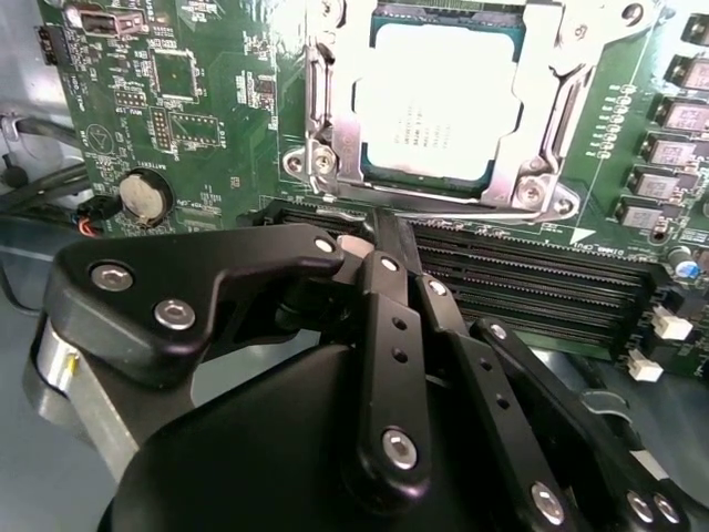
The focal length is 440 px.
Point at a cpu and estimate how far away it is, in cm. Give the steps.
Position in the image: (437, 105)
Edges: (356, 92), (519, 109)
Span in pixels = √((519 − 356)² + (109 − 92)²) = 164 px
Physical span ≈ 4.9 cm
Depth = focal length × physical span ÷ span in pixels = 440 × 4.9 ÷ 164 = 13.1 cm
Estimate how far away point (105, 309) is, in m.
0.068
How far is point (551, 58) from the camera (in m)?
0.121
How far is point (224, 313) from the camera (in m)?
0.095
